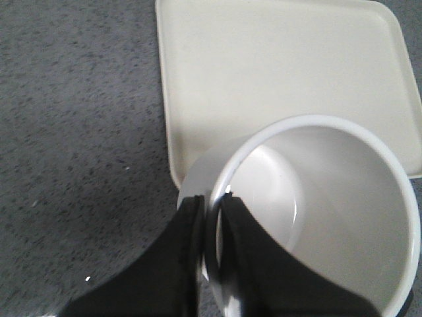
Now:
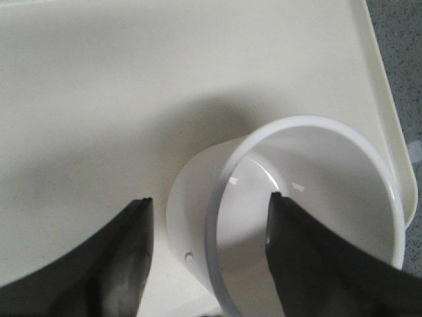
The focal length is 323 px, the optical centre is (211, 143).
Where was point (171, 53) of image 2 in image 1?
[283, 36]
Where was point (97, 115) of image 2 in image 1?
[243, 57]
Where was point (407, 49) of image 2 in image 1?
out of view
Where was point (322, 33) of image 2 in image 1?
[371, 45]
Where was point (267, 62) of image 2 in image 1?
[337, 53]
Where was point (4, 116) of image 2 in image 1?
[200, 46]
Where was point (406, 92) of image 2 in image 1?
out of view
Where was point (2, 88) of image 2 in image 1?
[201, 33]
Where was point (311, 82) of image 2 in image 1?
[363, 71]
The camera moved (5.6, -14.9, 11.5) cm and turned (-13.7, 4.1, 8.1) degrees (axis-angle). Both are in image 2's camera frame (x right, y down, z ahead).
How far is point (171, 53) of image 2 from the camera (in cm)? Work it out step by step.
Same point in image 1: (283, 36)
Lens distortion: small
Without the rotation = (283, 36) rotated by (13.7, -4.1, -8.1) degrees = (243, -66)
Parallax in y = -66 - 53 = -119 px
Pixels from centre = -66 - 143 = -209 px
Depth = (focal length * move down - pixels from centre * move ahead) / parallax = (323 * (-14.9) - (-209) * 11.5) / (-119) = (-4812.7 - (-2403.5)) / (-119) = -2409.2 / (-119) = 20.2 cm
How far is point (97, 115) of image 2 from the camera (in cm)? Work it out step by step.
Same point in image 1: (243, 57)
Lens distortion: small
Without the rotation = (243, 57) rotated by (13.7, -4.1, -8.1) degrees = (202, -35)
Parallax in y = -35 - 115 = -150 px
Pixels from centre = -35 - 143 = -178 px
Depth = (focal length * move down - pixels from centre * move ahead) / parallax = (323 * (-14.9) - (-178) * 11.5) / (-150) = (-4812.7 - (-2047)) / (-150) = -2765.7 / (-150) = 18.4 cm
